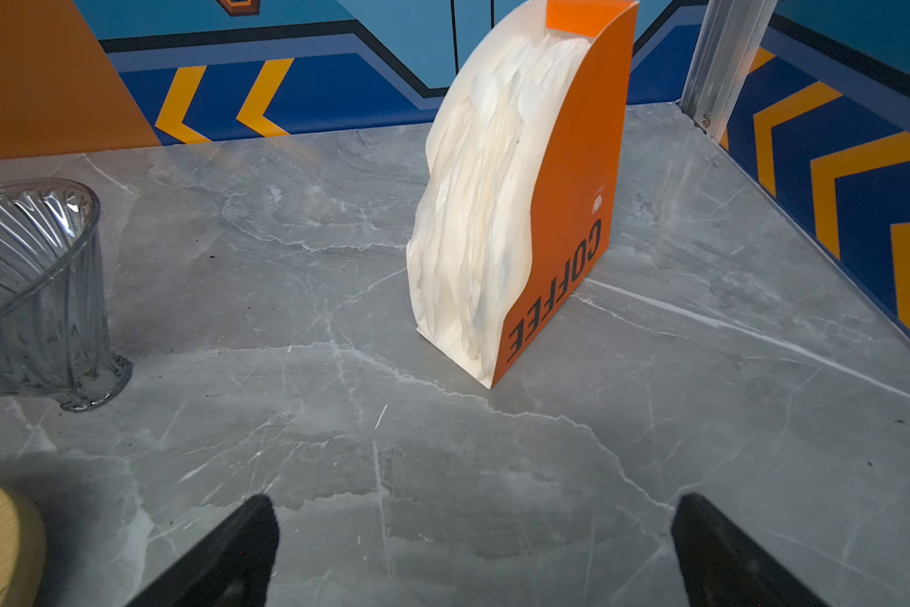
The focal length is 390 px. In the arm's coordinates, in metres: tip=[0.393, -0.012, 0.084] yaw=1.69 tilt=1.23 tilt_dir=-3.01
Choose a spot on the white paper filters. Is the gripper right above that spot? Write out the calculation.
White paper filters: at (480, 194)
Going straight down, the gripper lands at: (486, 579)
Error right in the image ≈ 0.003 m
Error up in the image ≈ 0.114 m
Image right, in the arm's axes = (cos(yaw), sin(yaw)) = (cos(1.69), sin(1.69)) = (-0.119, 0.993)
Image up, in the arm's axes = (-sin(yaw), cos(yaw)) = (-0.993, -0.119)
Move = error right · image right + error up · image up = 0.003 · (-0.119, 0.993) + 0.114 · (-0.993, -0.119) = (-0.114, -0.011) m
Target = tip + move = (0.393, -0.012) + (-0.114, -0.011) = (0.279, -0.023) m
Length of the move = √((-0.114)² + (-0.011)²) = 0.115 m
Lined up (within 0.02 m)? 0.115 ≥ 0.02, so no
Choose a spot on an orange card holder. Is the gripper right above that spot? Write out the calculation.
Orange card holder: at (579, 163)
Going straight down, the gripper lands at: (486, 579)
Error right in the image ≈ 0.048 m
Error up in the image ≈ 0.135 m
Image right, in the arm's axes = (cos(yaw), sin(yaw)) = (cos(1.69), sin(1.69)) = (-0.119, 0.993)
Image up, in the arm's axes = (-sin(yaw), cos(yaw)) = (-0.993, -0.119)
Move = error right · image right + error up · image up = 0.048 · (-0.119, 0.993) + 0.135 · (-0.993, -0.119) = (-0.140, 0.032) m
Target = tip + move = (0.393, -0.012) + (-0.140, 0.032) = (0.253, 0.020) m
Length of the move = √((-0.140)² + 0.032²) = 0.144 m
Lined up (within 0.02 m)? 0.144 ≥ 0.02, so no
